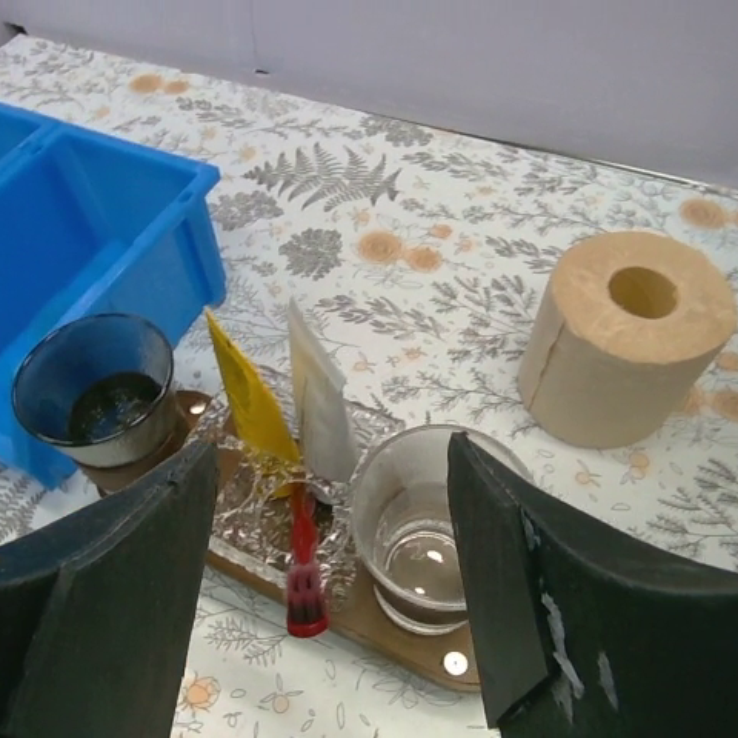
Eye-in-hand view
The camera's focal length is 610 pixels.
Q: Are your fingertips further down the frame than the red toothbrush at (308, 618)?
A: no
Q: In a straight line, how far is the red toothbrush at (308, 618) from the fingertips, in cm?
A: 7.7 centimetres
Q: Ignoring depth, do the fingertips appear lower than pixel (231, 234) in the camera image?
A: yes
